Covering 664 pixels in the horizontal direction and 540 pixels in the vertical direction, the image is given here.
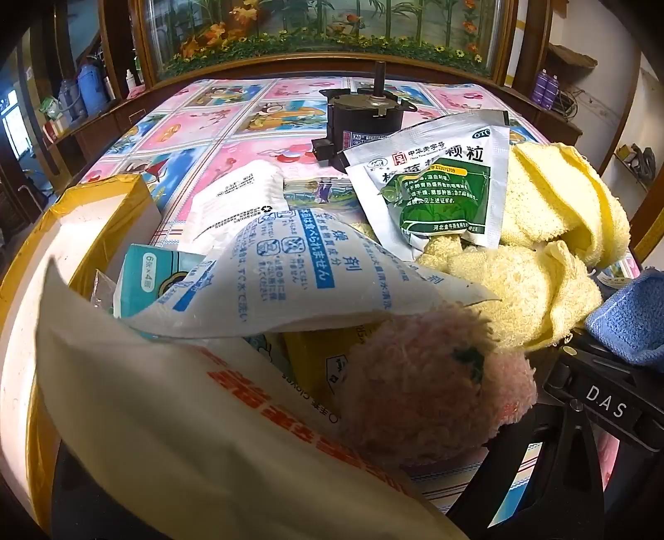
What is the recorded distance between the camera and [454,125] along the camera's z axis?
0.097 m

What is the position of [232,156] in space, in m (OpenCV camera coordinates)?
(-0.091, -0.109, 0.213)

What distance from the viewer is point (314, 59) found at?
2.708ft

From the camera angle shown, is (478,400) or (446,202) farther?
(446,202)

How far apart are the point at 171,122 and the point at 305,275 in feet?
1.310

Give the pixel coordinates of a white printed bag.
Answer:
(186, 435)

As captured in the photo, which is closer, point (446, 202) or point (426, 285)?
point (426, 285)

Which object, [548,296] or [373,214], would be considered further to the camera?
[373,214]

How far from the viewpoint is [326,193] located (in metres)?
0.163

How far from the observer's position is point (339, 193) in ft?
0.533

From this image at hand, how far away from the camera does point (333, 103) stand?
15.6 cm

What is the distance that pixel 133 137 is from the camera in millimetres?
266

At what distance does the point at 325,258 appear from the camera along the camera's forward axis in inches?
2.76

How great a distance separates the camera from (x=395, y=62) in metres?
0.823

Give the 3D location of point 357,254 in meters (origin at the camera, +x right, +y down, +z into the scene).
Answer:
(0.008, -0.005, 0.073)

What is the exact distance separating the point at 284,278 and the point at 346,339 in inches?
1.12

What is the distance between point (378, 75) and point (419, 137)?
0.273ft

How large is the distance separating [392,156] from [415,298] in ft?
0.271
